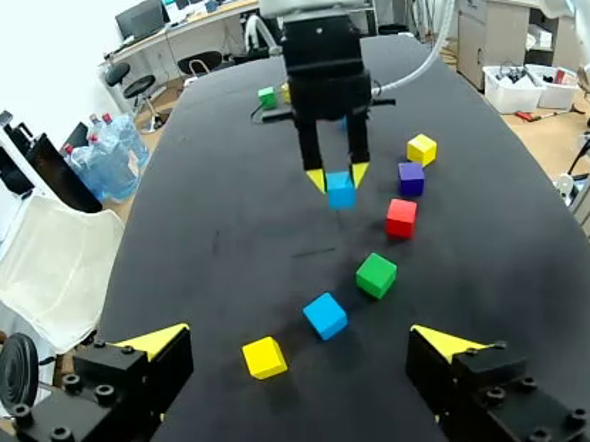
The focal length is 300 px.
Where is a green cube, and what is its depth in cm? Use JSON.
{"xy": [377, 272], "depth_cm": 28.3}
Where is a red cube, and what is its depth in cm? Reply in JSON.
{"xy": [403, 211], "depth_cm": 31.9}
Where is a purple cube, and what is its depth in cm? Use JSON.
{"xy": [413, 179], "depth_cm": 34.4}
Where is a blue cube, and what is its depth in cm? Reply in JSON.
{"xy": [323, 313], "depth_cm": 26.9}
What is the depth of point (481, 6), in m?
1.253
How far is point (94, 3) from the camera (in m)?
1.903
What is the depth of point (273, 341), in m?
0.268
